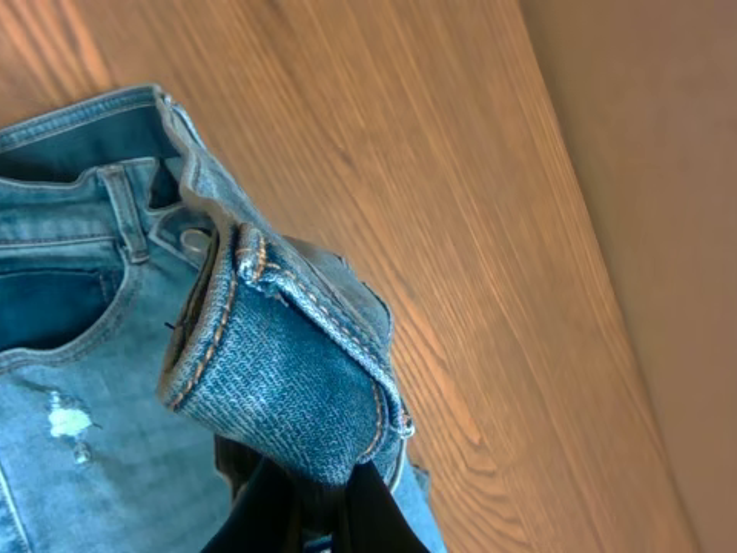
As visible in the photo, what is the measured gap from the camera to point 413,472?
39.2 cm

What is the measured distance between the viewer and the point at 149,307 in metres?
0.267

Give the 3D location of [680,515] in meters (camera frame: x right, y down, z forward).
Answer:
(0.404, 0.311, 0.682)

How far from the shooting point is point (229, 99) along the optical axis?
0.301 m

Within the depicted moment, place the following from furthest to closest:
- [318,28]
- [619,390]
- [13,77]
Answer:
[619,390], [318,28], [13,77]

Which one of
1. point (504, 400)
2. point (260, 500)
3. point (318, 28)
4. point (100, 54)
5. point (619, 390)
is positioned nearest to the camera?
point (260, 500)

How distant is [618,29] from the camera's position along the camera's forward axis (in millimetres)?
443

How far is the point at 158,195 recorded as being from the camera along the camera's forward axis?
270 millimetres

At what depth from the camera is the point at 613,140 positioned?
1.626ft

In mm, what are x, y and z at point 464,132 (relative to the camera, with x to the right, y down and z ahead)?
(80, -122, 431)

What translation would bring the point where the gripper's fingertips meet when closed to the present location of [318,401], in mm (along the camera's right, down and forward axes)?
(2, -14, -17)

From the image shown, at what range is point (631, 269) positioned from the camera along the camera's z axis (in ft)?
1.825

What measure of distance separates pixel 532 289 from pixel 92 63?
40.2 centimetres

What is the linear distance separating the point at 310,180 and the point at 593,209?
349mm

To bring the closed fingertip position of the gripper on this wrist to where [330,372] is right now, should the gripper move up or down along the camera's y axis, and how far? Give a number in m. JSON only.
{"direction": "up", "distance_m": 0.018}

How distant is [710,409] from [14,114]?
0.683 m

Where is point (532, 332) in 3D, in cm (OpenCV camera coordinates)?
(15.3, 5.3, 48.7)

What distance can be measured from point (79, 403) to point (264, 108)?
20.6 cm

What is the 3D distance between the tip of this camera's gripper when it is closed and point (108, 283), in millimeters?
206

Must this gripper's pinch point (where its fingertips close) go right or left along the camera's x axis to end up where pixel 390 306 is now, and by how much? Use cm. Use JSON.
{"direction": "right", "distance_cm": 2.6}

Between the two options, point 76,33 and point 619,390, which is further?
point 619,390

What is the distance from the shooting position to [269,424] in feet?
0.244

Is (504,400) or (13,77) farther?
(504,400)

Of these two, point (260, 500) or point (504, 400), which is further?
point (504, 400)

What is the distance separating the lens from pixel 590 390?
55.0 cm

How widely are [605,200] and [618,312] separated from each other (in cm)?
13.5

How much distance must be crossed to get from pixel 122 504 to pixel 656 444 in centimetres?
62.4
